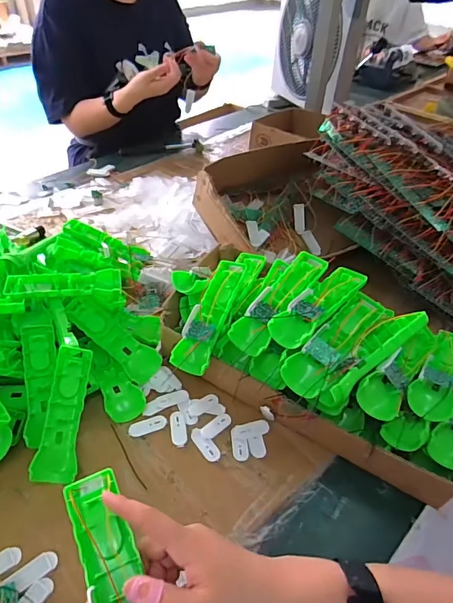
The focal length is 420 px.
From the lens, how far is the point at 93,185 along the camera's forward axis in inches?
40.12

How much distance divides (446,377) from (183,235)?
1.775 feet

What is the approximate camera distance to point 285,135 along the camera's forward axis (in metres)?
1.095

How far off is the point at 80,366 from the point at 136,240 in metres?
0.372

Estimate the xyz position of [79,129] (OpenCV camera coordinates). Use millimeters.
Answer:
(-385, -448, 1083)

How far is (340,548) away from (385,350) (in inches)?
8.75

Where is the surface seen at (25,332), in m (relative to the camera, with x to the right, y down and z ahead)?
(-0.275, 0.043, 0.557)

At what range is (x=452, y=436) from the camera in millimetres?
485

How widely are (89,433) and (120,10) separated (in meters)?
1.099

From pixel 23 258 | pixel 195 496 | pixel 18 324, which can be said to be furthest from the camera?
pixel 23 258

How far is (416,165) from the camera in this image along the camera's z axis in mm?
719

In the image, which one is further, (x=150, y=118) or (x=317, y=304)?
(x=150, y=118)

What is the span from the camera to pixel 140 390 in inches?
21.88

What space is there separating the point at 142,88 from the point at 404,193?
26.25 inches

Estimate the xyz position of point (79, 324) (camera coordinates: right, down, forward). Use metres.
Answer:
(-0.216, 0.034, 0.599)

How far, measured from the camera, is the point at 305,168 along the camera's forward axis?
0.859m

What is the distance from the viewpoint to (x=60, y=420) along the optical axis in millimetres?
498

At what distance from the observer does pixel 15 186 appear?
2.309m

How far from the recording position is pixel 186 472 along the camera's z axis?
49.6cm

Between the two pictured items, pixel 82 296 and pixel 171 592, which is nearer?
pixel 171 592

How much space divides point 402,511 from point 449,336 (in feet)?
0.749

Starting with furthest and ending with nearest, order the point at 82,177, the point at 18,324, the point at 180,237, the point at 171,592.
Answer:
1. the point at 82,177
2. the point at 180,237
3. the point at 18,324
4. the point at 171,592

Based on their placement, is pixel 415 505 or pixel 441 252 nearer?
pixel 415 505
